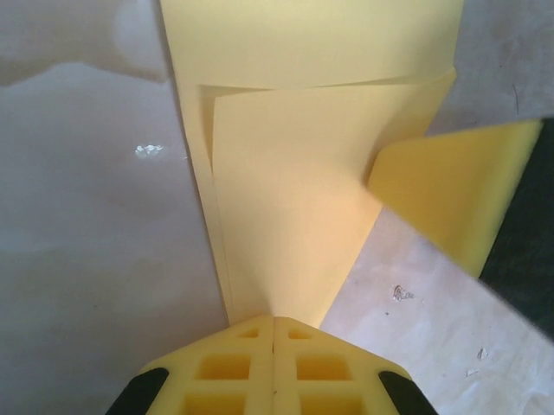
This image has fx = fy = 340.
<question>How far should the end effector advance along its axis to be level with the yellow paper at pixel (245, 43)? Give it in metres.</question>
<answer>0.016 m forward.</answer>
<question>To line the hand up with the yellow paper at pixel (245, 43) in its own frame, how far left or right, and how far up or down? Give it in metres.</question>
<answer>0.007 m left / 0.072 m up.</answer>
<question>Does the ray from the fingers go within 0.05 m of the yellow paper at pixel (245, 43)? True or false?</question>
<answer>false</answer>
